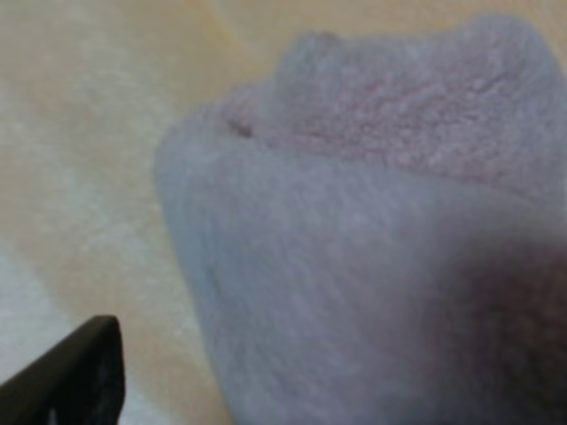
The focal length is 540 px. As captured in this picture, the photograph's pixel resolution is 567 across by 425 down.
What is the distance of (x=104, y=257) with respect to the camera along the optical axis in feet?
0.594

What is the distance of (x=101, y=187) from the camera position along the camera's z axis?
17.2 centimetres

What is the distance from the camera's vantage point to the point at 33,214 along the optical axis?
0.177m

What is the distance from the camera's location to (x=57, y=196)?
0.174 m

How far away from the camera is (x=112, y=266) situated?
0.182m

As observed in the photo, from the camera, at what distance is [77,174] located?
17.1cm

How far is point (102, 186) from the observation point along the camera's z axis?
172mm

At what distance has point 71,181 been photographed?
17.2 cm
